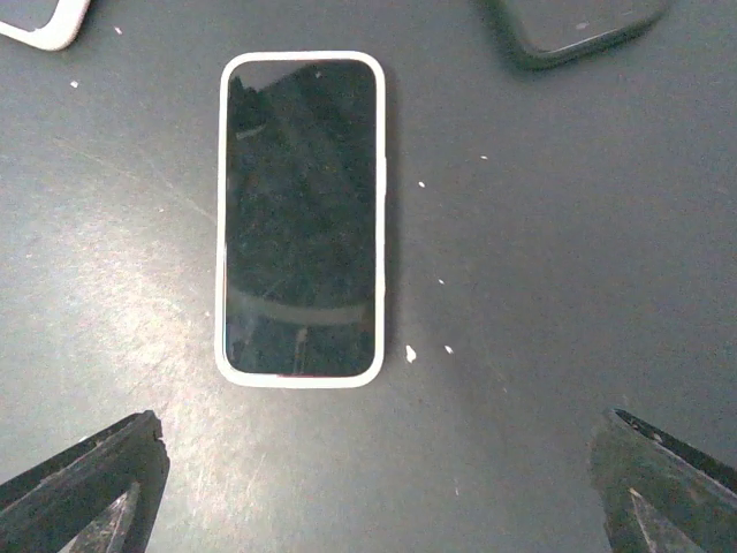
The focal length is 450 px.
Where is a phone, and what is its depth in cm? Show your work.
Position in the image: (303, 114)
Opposite edges: (299, 387), (302, 52)
Apparent size = √((302 - 299)² + (387 - 52)²) = 335 px
Physical size ≈ 15.3 cm
Distance from the camera = focal length · physical size / apparent size = 450 · 15.3 / 335 = 20.6 cm
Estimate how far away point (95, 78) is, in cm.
22.0
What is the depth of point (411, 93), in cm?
21.5
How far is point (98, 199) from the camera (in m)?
0.217
